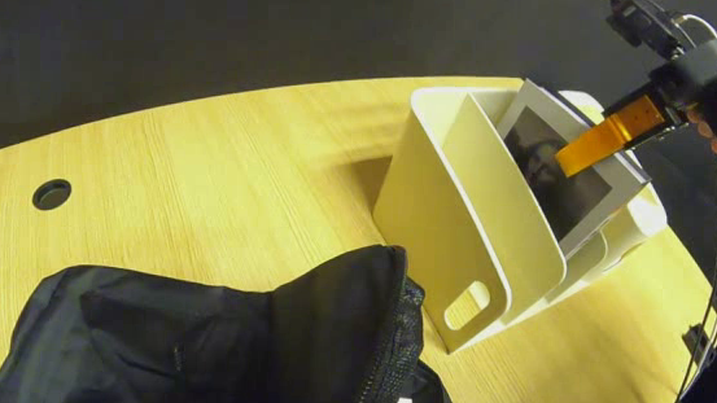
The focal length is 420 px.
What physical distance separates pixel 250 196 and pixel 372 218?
0.159m

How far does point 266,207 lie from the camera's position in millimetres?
511

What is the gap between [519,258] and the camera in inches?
16.27

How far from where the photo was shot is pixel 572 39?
2.412ft

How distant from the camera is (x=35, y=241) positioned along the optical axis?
0.409 meters

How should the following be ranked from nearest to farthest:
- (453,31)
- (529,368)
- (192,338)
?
(192,338)
(529,368)
(453,31)

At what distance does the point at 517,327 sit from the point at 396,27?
0.538 meters

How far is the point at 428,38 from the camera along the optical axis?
0.677m

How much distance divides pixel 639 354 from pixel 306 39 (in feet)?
2.385

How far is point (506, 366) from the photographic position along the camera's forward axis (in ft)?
1.390

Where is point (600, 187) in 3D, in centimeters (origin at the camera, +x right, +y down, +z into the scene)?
(23.5, -2.5, 35.5)

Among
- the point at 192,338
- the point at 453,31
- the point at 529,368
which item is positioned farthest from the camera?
the point at 453,31

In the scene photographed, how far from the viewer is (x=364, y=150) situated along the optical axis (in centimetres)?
61.9

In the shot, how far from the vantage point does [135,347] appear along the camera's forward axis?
0.958ft

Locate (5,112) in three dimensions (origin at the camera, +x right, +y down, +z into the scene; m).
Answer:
(-0.489, -0.177, 0.425)

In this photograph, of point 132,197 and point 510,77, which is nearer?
point 132,197

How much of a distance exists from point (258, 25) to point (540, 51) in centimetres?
57.0

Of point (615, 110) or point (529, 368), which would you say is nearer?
point (615, 110)

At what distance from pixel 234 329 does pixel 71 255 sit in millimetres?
261

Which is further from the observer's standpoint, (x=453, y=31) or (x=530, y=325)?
(x=453, y=31)

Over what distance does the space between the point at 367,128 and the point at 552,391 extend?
50.6 centimetres

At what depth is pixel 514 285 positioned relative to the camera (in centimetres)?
42.4

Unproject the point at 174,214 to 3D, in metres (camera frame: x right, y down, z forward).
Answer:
(-0.226, 0.013, 0.478)
